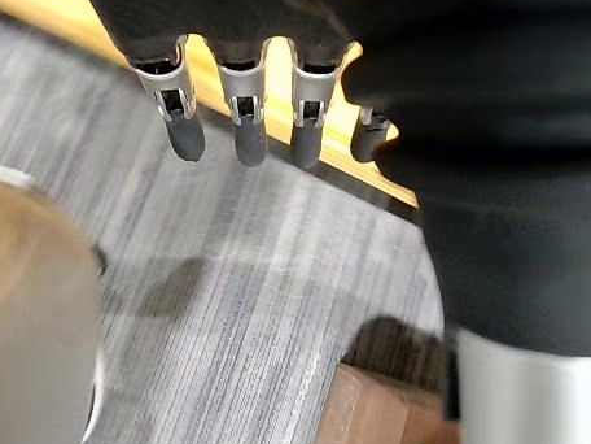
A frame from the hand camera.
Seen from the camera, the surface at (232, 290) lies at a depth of 0.555 metres.
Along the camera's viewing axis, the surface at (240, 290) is 0.559 metres out.
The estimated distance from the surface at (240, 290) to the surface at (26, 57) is 0.411 metres.
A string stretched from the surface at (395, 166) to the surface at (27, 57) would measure 0.586 metres.
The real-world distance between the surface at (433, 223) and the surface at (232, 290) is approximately 0.513 metres.
